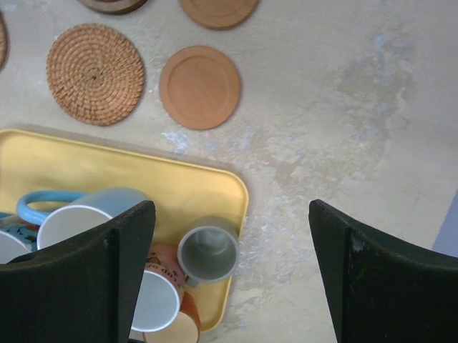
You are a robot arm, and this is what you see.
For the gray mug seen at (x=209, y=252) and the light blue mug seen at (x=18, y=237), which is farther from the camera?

the gray mug

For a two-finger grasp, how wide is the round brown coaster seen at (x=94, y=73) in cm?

11 cm

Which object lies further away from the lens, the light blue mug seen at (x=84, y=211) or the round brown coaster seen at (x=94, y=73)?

the round brown coaster

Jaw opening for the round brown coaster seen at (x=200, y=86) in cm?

9 cm

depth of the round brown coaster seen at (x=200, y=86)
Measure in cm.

31 cm

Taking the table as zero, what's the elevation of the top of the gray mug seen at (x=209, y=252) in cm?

6 cm

